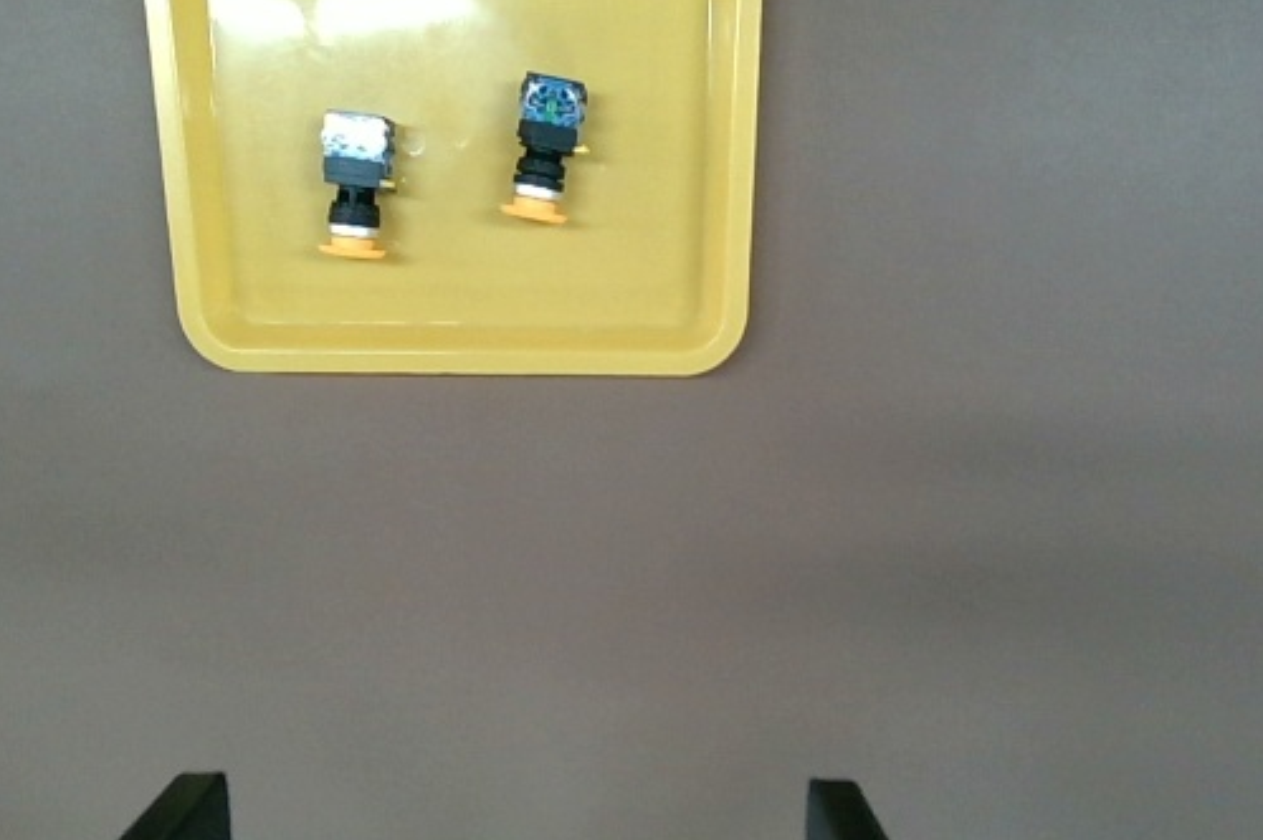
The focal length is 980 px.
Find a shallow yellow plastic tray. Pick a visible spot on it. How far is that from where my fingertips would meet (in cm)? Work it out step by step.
Where the fingertips would meet: pixel (529, 800), depth ≈ 16.4 cm
Shallow yellow plastic tray: pixel (466, 340), depth ≈ 59.3 cm
Ahead = object depth - fingertip depth = 59.3 - 16.4 = 42.9 cm
Right of the fingertips ≈ -6.6 cm
Down from the fingertips ≈ -12.3 cm
Total distance = √(ahead² + right² + down²) = √(42.9² + (-6.6)² + (-12.3)²) = 45.1 cm
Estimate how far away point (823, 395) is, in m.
0.605
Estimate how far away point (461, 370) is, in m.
0.582
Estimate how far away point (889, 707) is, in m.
0.661
